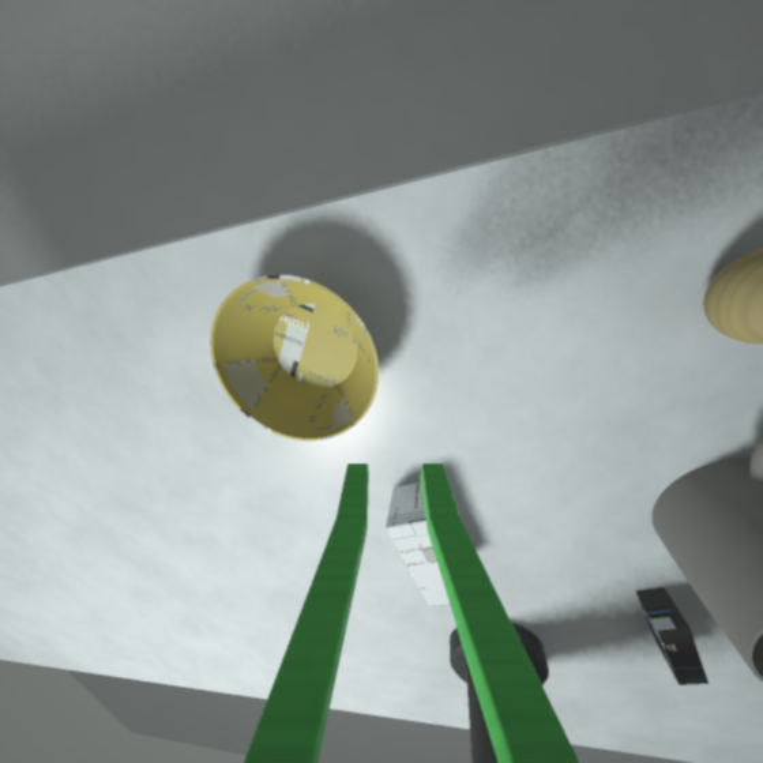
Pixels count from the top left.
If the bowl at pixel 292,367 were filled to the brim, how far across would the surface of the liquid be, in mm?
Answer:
95 mm.
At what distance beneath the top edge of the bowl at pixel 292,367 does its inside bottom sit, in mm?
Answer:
35 mm.
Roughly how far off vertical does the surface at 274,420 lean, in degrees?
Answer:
24°.
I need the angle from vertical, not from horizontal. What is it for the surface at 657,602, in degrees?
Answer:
0°.
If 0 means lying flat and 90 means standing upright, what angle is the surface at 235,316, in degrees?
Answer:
64°.
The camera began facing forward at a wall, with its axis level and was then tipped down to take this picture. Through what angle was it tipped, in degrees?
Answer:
64°.
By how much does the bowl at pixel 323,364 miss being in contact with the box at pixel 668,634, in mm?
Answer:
265 mm.
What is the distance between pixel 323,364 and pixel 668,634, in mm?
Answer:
311 mm.
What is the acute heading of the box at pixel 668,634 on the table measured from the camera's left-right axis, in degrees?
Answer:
60°.
